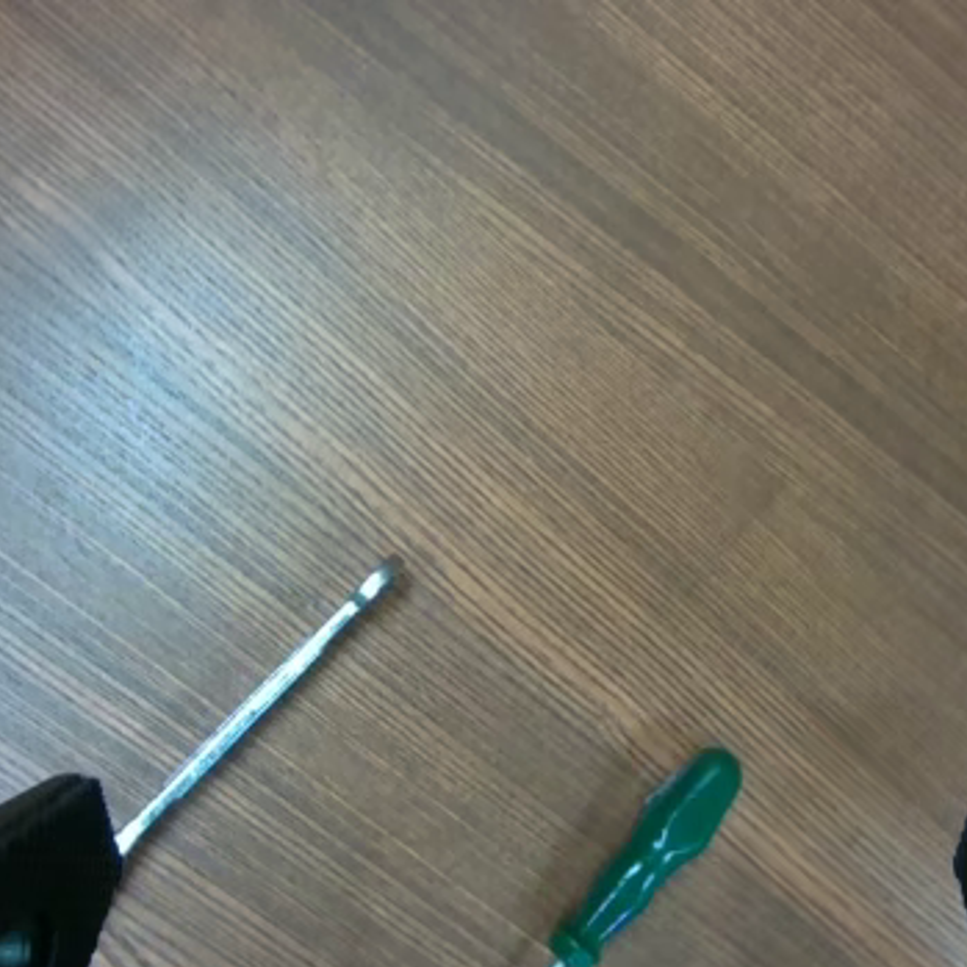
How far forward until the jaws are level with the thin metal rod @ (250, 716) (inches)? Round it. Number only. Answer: 5
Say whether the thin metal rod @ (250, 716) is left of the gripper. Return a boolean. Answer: True
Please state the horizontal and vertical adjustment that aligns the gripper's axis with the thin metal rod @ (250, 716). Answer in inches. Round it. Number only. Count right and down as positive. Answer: [-3, 4]
